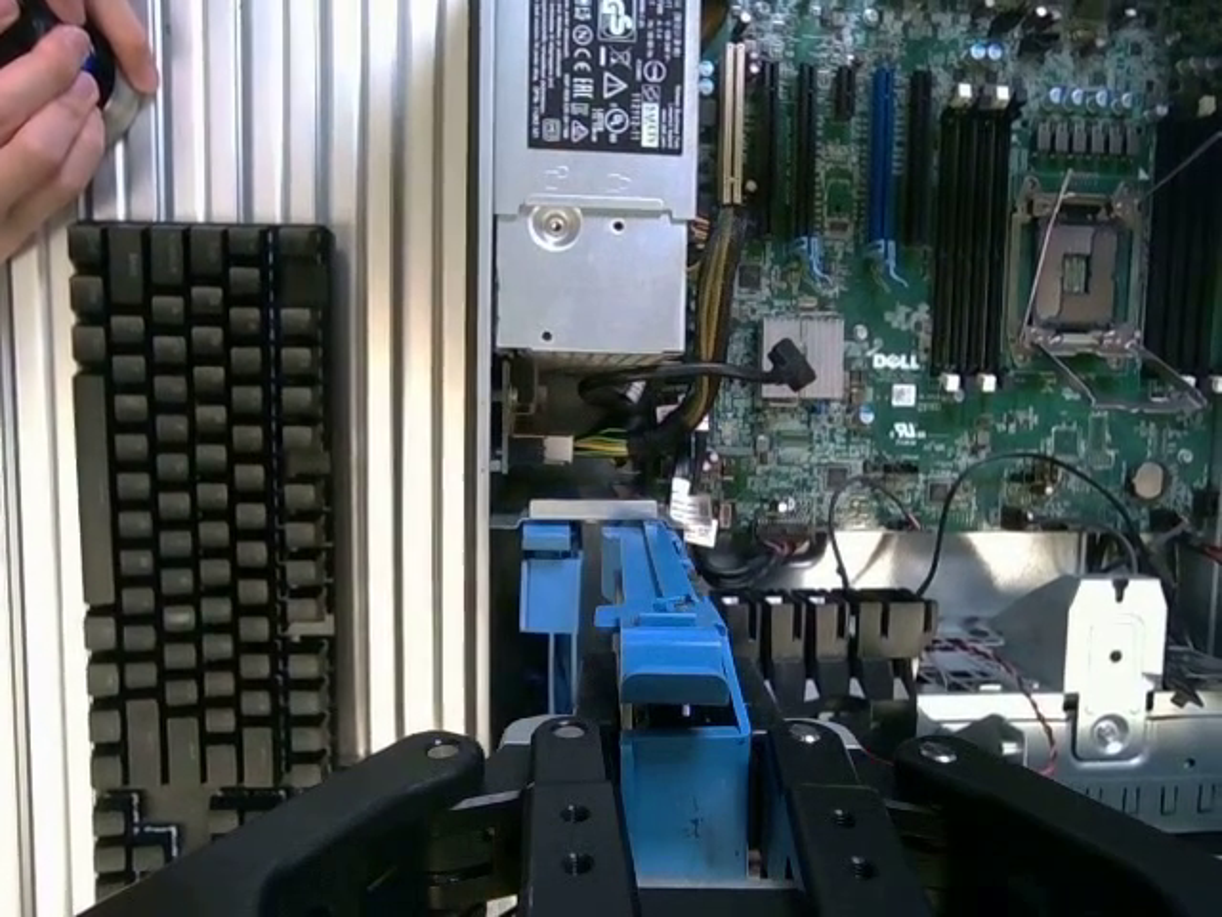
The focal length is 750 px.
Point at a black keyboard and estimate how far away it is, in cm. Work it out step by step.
Position in the image: (201, 319)
Opposite edges: (85, 558), (333, 557)
Apparent span = sqrt((333 - 85)^2 + (558 - 557)^2) = 248 px
True span ≈ 12.0 cm
Depth = focal length * true span / apparent span = 750 * 12.0 / 248 = 36.3 cm
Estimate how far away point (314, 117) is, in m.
0.395
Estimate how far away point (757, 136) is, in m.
0.389
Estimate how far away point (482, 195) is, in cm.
23.7
